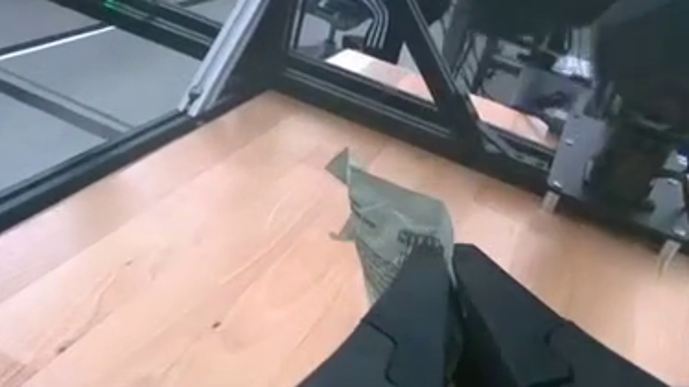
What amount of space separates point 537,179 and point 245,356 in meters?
0.33

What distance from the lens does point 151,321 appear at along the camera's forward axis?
327 millimetres

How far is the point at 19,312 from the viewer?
314 mm

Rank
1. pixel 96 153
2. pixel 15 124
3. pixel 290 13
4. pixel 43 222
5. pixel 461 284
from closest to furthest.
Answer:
pixel 461 284 → pixel 43 222 → pixel 96 153 → pixel 290 13 → pixel 15 124

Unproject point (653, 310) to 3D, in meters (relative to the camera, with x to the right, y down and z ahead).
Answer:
(0.228, 0.086, 0.426)

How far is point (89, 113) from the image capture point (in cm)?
202.3

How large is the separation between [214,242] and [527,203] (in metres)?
0.28

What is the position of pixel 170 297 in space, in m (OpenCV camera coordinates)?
(-0.097, 0.059, 0.344)

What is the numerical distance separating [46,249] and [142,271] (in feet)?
0.18

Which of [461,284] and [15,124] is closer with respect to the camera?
[461,284]

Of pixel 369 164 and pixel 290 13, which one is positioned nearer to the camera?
pixel 369 164

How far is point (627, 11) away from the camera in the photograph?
0.10 m

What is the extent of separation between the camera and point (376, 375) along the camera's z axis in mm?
61

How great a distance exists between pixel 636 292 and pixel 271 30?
15.74 inches

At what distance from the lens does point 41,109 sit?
1.98 metres

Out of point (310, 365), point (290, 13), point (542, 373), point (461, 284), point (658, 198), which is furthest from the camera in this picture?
point (290, 13)

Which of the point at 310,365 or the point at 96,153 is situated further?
the point at 96,153

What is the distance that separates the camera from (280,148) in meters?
0.52

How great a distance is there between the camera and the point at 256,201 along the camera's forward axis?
441mm

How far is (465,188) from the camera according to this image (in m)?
0.52

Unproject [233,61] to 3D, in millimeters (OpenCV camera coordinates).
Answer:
(-102, -122, 562)

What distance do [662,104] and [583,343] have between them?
0.47m

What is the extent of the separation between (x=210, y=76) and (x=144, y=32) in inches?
5.82
